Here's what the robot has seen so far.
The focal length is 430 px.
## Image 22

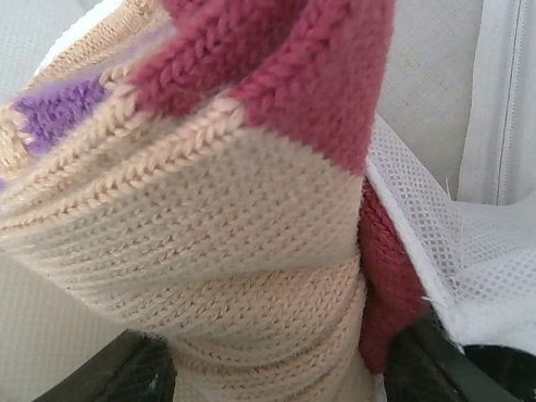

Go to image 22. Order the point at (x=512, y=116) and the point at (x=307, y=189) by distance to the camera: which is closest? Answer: the point at (x=307, y=189)
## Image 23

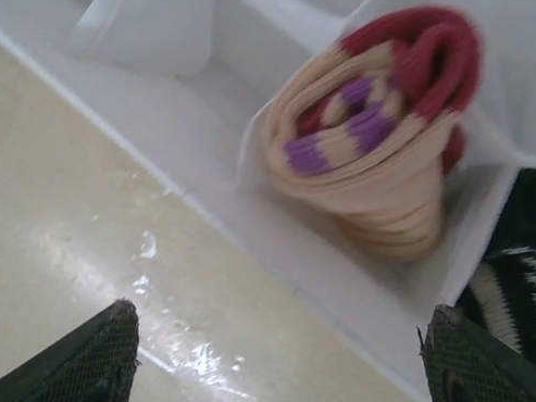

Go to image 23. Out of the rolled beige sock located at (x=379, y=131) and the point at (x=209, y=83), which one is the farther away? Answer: the point at (x=209, y=83)
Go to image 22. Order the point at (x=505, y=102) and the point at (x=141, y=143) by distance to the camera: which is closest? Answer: the point at (x=141, y=143)
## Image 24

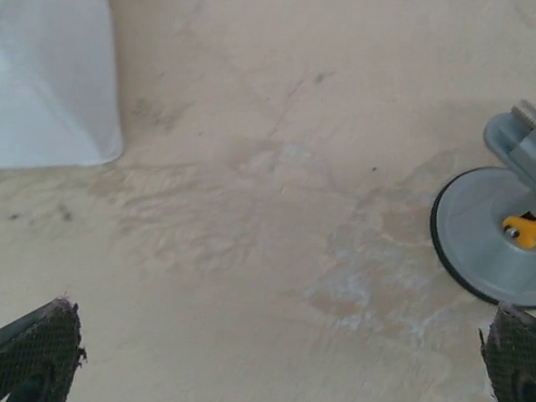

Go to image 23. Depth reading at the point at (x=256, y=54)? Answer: 22.6 centimeters
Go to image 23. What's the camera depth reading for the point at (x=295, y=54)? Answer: 22.3 centimeters
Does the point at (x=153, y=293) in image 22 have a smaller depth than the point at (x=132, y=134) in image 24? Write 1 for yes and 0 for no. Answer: 1
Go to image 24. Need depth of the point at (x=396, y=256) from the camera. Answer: 21.2 centimeters
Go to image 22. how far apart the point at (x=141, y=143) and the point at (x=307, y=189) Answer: 2.5 centimeters
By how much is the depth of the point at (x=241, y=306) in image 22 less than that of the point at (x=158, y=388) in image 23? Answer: 18.2 centimeters
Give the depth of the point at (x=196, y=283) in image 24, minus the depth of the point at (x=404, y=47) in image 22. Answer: 7.0 centimeters
